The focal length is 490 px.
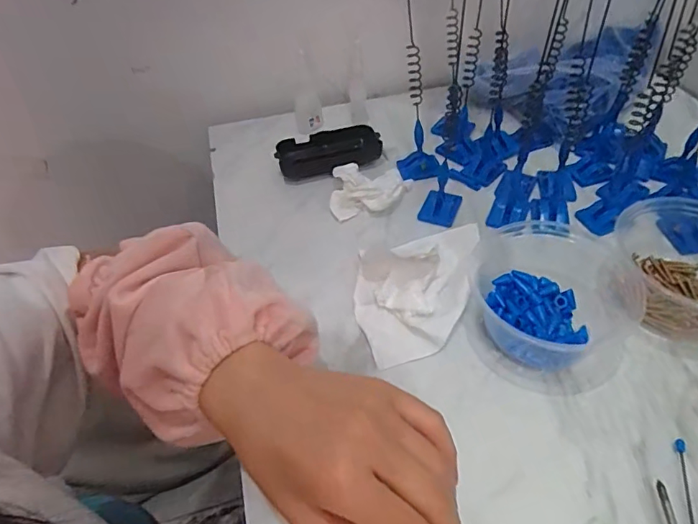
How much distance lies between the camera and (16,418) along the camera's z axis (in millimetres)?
317

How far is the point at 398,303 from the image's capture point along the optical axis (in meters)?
0.387

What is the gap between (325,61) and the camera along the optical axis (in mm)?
531

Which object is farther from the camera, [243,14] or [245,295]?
[243,14]

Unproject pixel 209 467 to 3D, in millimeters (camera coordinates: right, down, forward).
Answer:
(-242, 358, 901)

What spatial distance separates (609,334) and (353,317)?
0.195m

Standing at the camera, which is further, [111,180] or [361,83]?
[111,180]

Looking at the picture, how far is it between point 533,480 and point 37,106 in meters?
0.599

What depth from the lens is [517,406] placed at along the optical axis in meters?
0.333

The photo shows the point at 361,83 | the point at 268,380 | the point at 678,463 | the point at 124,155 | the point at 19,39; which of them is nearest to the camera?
the point at 268,380

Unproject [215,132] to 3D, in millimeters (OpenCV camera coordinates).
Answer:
(-155, -151, 584)

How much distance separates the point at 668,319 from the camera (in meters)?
0.359

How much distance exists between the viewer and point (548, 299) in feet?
1.218

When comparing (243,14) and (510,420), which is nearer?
(510,420)

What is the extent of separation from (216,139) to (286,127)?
8.1 centimetres

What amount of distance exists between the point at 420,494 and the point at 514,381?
0.478ft

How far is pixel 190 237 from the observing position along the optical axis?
33.7cm

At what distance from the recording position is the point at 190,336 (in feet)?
0.882

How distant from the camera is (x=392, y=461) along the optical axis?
22.8 centimetres

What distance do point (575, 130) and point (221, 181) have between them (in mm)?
386

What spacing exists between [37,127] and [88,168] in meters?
0.085

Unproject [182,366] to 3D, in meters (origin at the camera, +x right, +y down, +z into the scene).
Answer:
(-0.087, 0.054, 0.268)

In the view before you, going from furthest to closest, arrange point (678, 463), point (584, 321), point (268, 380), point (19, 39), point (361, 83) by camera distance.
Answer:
point (361, 83) > point (19, 39) > point (584, 321) > point (678, 463) > point (268, 380)
